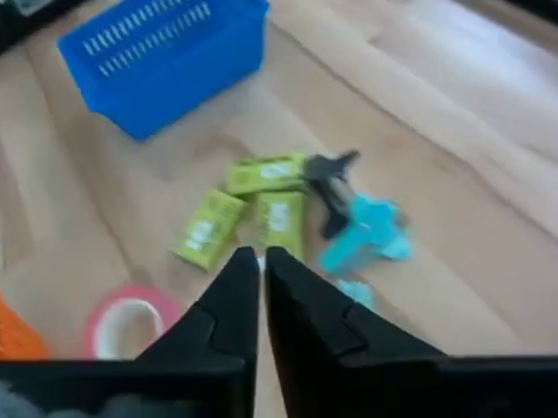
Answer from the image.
In three-dimensional space, how far apart are the pink tape roll at [128, 322] and the spot at [208, 128]?
Answer:
0.161 m.
In three-dimensional space, how far apart are the spot at [241, 203] and the spot at [105, 95]?
Answer:
0.194 m.
In three-dimensional space, how far apart are the spot at [104, 220] and the spot at [352, 341]?
Answer:
0.291 m.
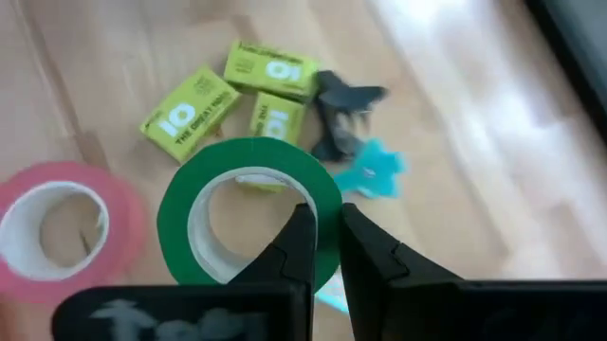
In three-dimensional space, how far apart are the spot at [370, 201] and the pink tape roll at [59, 230]?
Answer:
0.173 m.
In three-dimensional space, how far apart are the green tape roll at [248, 210] and the spot at [398, 53]?
Answer:
0.157 m.
In three-dimensional space, how far apart are the spot at [577, 151] and the spot at [227, 69]?
Answer:
0.273 m.
